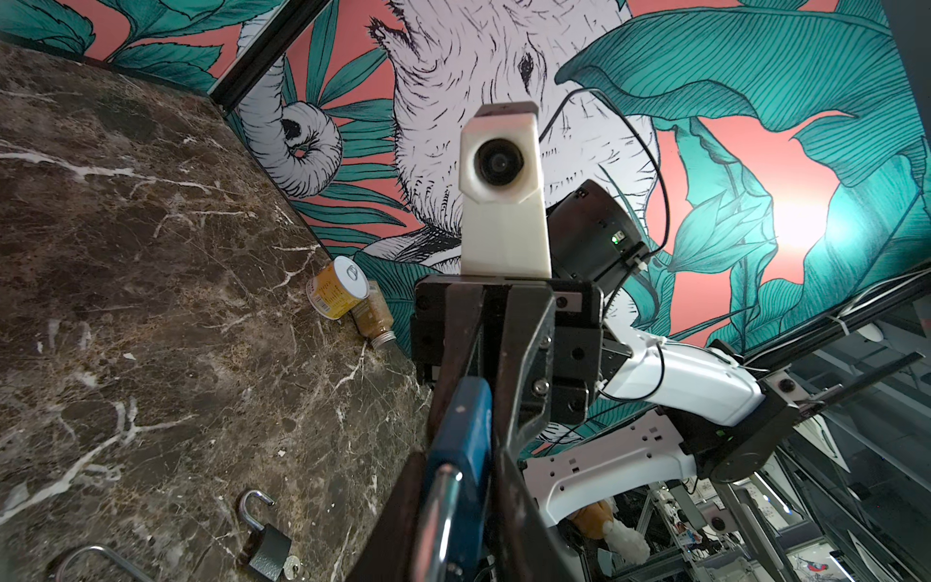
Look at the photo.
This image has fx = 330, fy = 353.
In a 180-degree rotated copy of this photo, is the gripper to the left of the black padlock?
Yes.
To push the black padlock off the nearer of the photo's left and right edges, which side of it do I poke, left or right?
Right.
